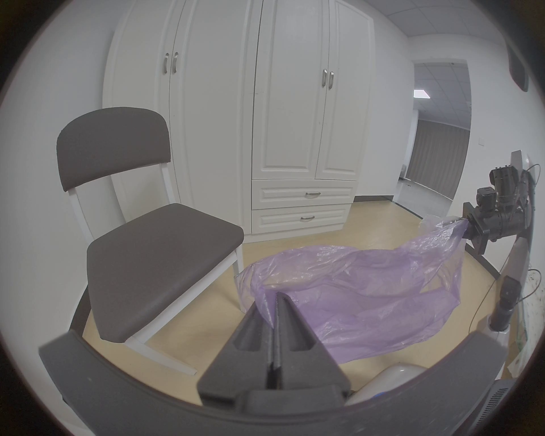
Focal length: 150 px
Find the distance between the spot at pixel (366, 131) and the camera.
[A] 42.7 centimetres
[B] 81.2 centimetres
[B]
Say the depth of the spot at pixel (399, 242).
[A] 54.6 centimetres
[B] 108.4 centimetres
[B]
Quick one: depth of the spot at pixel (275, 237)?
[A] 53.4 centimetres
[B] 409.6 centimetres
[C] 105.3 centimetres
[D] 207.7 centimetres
[C]
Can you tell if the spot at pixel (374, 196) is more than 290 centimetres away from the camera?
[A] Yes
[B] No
[B]
